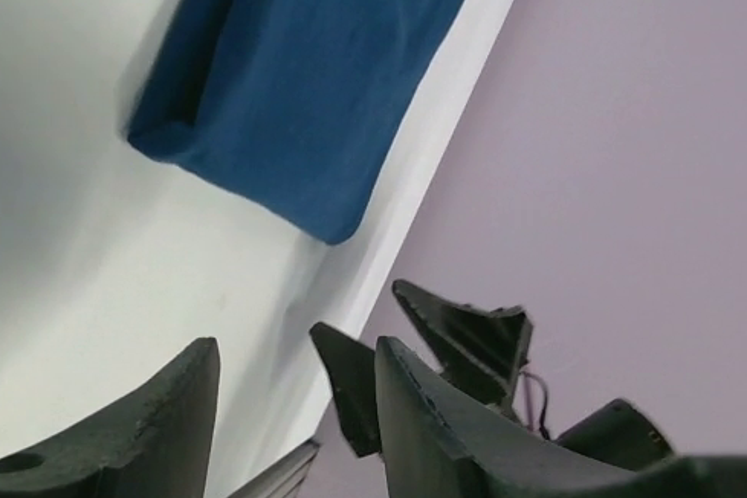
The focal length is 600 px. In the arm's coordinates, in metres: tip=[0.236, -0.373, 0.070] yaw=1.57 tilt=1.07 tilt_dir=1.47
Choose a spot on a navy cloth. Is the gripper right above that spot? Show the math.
Navy cloth: at (313, 19)
Spot straight below the gripper: (104, 251)
Gap right in the picture ≈ 0.097 m
Gap up in the picture ≈ 0.019 m
Picture right, in the arm's axes = (cos(yaw), sin(yaw)) = (cos(1.57), sin(1.57)) = (0.001, 1.000)
Picture up, in the arm's axes = (-sin(yaw), cos(yaw)) = (-1.000, 0.001)
Move = gap right · picture right + gap up · picture up = 0.097 · (0.001, 1.000) + 0.019 · (-1.000, 0.001) = (-0.019, 0.097) m
Goal = tip + move = (0.236, -0.373) + (-0.019, 0.097) = (0.217, -0.276) m
Length of the move = √((-0.019)² + 0.097²) = 0.099 m
Lined up (within 0.02 m)? 0.099 ≥ 0.02, so no
